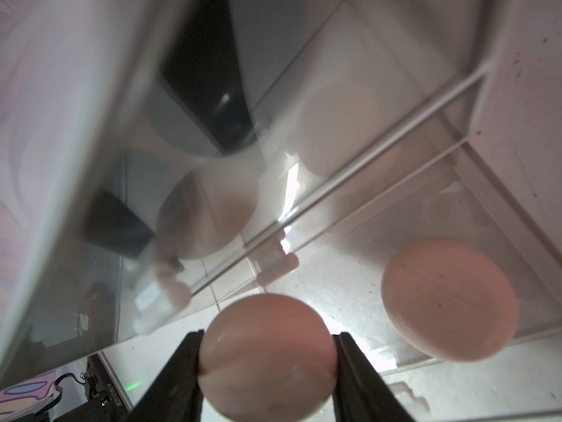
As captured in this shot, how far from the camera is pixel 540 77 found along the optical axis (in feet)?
0.343

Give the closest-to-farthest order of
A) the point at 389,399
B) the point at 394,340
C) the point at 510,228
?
the point at 389,399
the point at 510,228
the point at 394,340

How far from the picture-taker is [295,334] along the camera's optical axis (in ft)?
0.251

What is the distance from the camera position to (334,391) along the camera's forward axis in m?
0.086

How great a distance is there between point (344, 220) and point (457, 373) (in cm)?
9.1

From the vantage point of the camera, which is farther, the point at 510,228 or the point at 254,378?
the point at 510,228

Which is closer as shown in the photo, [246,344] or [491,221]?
[246,344]

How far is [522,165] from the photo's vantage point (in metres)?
0.108

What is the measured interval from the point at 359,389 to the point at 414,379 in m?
0.089

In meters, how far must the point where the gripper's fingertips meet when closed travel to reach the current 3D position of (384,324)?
0.079

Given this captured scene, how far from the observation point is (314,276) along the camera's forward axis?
166 millimetres

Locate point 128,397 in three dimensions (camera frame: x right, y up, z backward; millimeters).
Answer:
(-223, -254, -336)

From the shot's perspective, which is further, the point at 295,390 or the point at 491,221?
the point at 491,221

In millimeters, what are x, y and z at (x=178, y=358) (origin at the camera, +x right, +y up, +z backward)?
(-34, -45, -77)

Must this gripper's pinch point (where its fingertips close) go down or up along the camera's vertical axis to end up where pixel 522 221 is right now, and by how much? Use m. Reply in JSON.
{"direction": "up", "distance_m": 0.046}

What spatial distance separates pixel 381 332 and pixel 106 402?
1.389ft

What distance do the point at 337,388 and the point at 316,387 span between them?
0.015 m

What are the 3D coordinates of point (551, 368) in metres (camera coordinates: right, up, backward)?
(0.114, -0.062, -0.104)

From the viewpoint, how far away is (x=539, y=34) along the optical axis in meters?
0.105

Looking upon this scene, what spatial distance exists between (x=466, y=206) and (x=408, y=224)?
0.086ft

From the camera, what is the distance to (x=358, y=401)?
0.069m

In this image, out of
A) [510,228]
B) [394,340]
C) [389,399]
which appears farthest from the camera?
[394,340]

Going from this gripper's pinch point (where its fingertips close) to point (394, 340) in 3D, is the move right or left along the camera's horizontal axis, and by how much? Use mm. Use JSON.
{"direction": "right", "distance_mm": 68}

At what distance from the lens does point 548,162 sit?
10.4cm

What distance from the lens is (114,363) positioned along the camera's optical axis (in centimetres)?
36.2

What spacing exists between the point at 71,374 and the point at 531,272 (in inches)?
22.73

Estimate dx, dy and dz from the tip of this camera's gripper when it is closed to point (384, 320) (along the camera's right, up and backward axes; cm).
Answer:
(6.3, -1.0, -4.6)
